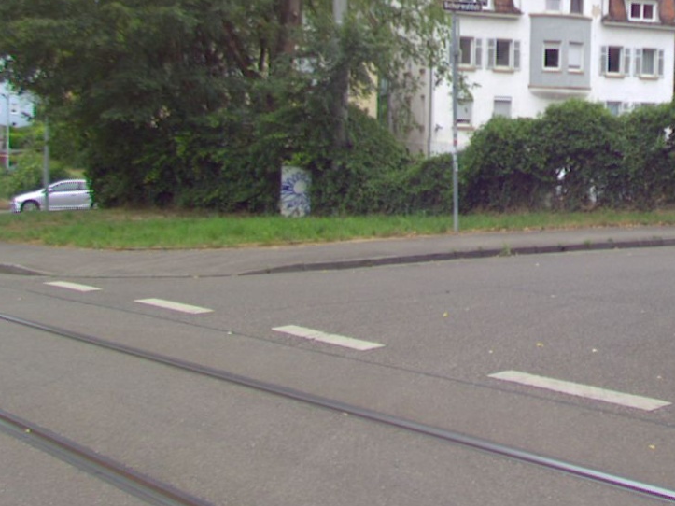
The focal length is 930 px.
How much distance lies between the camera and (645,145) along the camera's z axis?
19041 mm

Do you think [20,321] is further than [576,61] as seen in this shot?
No

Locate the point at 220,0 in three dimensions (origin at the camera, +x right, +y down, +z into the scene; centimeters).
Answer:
(-263, -568, 2214)

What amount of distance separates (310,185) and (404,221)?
350cm

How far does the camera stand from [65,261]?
16.5 m

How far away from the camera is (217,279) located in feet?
46.9

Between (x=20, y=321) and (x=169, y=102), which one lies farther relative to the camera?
(x=169, y=102)

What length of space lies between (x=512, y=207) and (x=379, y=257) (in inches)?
238

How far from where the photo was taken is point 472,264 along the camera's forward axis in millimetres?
14451

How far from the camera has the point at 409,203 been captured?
21.1m

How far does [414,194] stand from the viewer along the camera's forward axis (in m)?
21.0

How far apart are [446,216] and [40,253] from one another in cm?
781

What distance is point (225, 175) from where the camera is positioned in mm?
24067

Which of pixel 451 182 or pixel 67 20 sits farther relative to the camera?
pixel 67 20

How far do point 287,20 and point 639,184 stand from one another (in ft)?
37.5

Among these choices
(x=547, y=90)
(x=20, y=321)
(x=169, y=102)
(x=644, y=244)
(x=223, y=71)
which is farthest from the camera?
(x=547, y=90)

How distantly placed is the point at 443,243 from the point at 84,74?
13705mm

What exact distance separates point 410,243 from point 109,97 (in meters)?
9.94

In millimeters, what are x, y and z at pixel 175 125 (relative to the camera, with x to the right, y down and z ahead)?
(-3854, -3069, 24080)

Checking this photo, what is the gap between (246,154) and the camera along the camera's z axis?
76.1ft

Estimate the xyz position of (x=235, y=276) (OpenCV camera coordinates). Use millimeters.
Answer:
(-1420, 313, 14376)

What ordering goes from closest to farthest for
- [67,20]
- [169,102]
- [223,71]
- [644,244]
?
[644,244] → [67,20] → [169,102] → [223,71]

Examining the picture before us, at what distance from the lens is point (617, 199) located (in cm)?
1939
